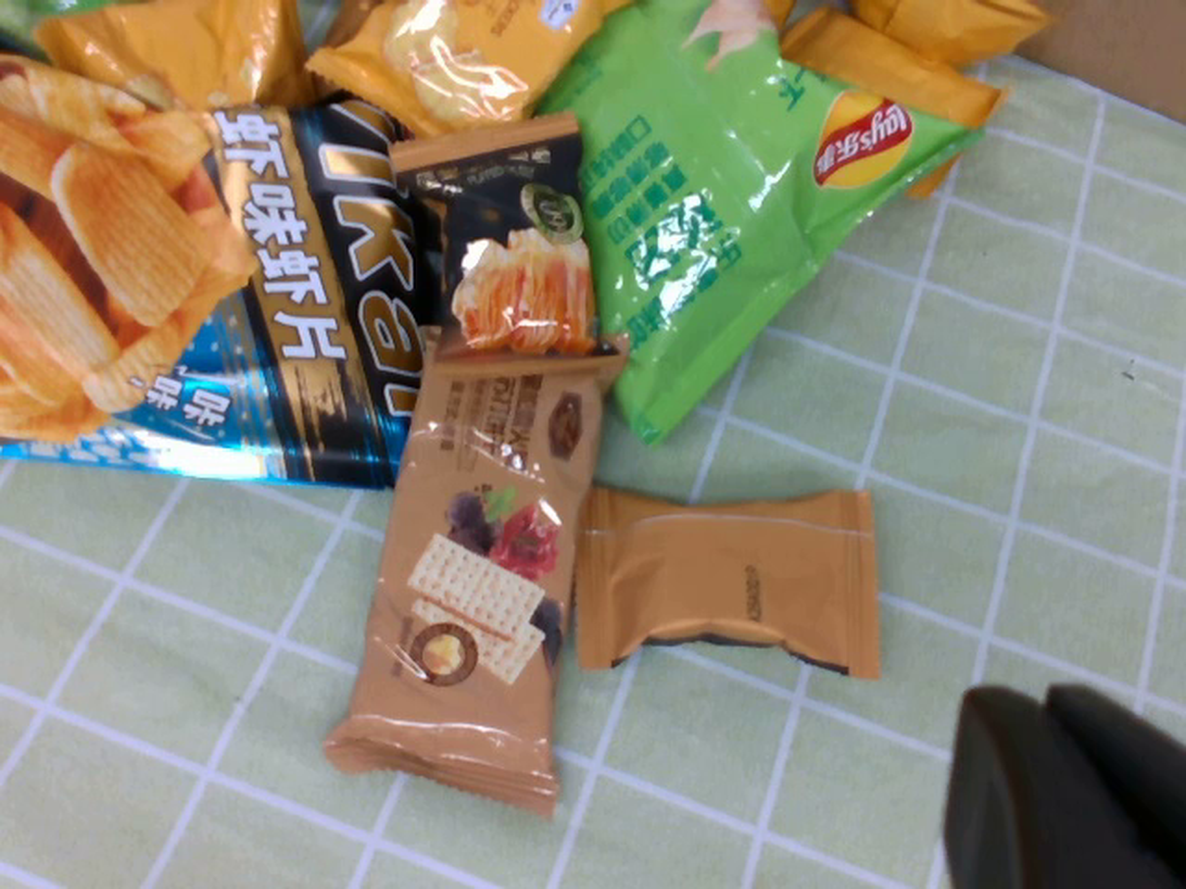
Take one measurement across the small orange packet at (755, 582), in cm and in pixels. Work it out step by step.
Actual span ~ 8.4 cm
Edges: (576, 580), (877, 584)
Apparent span = sqrt((877 - 576)**2 + (584 - 580)**2) = 301 px
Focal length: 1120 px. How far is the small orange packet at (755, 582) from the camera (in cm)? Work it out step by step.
Distance from the camera = focal length * actual span / apparent span = 1120 * 8.4 / 301 = 31.3 cm
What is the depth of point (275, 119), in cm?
33.5
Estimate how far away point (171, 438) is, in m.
0.31
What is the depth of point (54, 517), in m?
0.32
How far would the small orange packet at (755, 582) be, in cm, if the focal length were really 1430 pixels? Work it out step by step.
Distance from the camera = focal length * actual span / apparent span = 1430 * 8.4 / 301 = 39.9 cm
